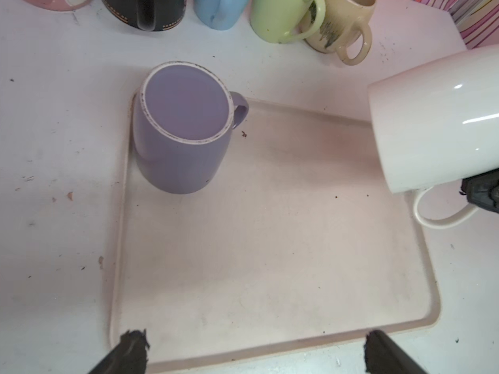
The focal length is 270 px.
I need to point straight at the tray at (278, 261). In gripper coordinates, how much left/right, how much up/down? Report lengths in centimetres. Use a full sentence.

To center the tray at (278, 261) on the tool axis, the gripper moves 2.7 cm to the right and 10.1 cm down.

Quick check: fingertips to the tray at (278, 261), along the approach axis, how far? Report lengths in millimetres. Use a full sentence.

Ignoring sideways offset, the tray at (278, 261) is ahead of the fingertips along the gripper's axis by 168 mm.

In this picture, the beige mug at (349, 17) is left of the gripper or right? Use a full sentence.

Horizontally, the beige mug at (349, 17) is offset from the gripper to the right.

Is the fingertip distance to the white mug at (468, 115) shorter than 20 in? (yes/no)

Yes.

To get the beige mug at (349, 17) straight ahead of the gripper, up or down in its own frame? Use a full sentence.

For pointing at the beige mug at (349, 17), the required vertical shift in the end effector's frame is up.

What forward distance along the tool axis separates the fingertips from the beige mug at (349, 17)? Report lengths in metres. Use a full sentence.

Counting only the direction the gripper points, the beige mug at (349, 17) is ahead of the jaw tips by 0.362 m.

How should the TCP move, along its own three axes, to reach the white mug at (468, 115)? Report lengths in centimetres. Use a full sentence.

In the gripper's frame, the offset from the fingertips to the white mug at (468, 115) is 13.3 cm to the right, 5.7 cm up and 10.4 cm forward.

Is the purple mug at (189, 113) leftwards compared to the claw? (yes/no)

Yes.

